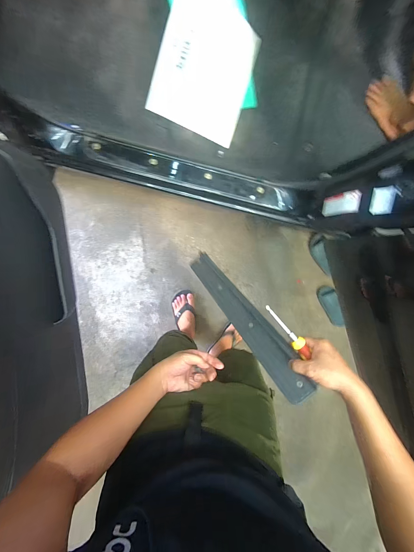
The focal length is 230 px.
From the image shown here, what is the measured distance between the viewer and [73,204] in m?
1.18

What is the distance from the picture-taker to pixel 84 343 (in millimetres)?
1242

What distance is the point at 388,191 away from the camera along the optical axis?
0.54 m

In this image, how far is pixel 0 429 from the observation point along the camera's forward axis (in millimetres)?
425

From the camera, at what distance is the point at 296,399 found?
482mm

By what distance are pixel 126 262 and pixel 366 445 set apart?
3.784 feet

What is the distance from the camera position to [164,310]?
1.28 metres

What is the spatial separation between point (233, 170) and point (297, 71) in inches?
14.96

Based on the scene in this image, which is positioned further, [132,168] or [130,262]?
[130,262]

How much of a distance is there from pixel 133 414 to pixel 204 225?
3.229 ft

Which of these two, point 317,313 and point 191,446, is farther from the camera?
point 317,313

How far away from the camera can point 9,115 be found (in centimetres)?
64.4

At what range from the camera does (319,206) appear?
72.6 cm

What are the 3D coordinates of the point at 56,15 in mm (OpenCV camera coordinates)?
(-434, -749, 672)

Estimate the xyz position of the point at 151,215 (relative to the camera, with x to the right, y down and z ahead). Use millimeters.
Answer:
(-292, -315, 1222)

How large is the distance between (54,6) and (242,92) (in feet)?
1.90

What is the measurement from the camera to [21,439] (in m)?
0.48

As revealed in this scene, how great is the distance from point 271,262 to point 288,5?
989mm

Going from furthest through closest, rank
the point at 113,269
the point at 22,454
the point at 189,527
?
1. the point at 113,269
2. the point at 22,454
3. the point at 189,527

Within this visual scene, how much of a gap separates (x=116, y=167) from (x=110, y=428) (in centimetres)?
78.6

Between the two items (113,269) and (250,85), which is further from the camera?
(113,269)

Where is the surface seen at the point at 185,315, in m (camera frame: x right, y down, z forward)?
(-0.109, 0.205, 1.208)

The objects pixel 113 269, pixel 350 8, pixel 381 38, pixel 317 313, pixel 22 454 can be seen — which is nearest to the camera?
pixel 22 454
